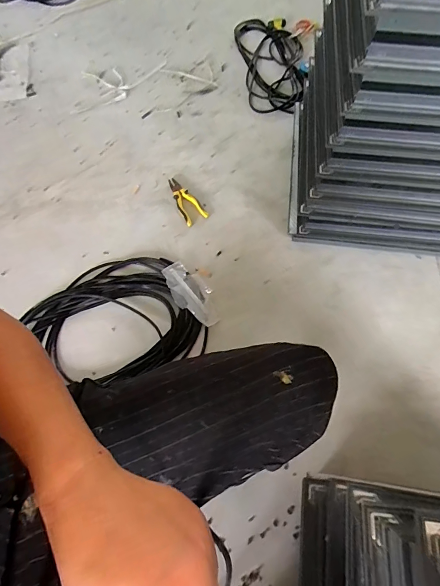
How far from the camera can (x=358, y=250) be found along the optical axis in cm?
105.1

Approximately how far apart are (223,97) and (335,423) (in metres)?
1.177

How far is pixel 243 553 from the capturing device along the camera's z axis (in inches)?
29.73

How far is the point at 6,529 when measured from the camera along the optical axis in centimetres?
34.2

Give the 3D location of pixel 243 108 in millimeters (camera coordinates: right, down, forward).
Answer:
(89, -690, 1304)

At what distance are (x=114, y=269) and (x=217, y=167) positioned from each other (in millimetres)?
490

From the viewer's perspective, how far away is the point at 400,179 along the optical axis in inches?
30.61

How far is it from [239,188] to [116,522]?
105.6cm

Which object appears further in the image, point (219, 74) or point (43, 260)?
point (219, 74)

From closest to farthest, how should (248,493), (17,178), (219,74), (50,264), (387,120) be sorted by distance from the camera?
(387,120)
(248,493)
(50,264)
(17,178)
(219,74)

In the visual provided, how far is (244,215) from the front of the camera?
109.1 centimetres

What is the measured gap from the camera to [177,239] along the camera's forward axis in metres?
1.062

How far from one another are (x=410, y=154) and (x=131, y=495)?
0.778 meters

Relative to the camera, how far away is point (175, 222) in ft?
3.552

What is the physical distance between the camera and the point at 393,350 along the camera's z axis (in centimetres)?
92.0

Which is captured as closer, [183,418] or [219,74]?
[183,418]

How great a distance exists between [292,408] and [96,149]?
1.113m

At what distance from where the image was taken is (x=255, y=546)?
2.495ft

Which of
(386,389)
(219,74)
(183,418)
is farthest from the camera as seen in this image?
(219,74)

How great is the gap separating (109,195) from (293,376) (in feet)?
3.026

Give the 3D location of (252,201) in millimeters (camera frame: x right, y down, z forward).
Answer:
(104, -292, 1120)

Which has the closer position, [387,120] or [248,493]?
[387,120]

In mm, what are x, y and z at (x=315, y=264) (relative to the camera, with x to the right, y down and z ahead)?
(279, -84, 1032)
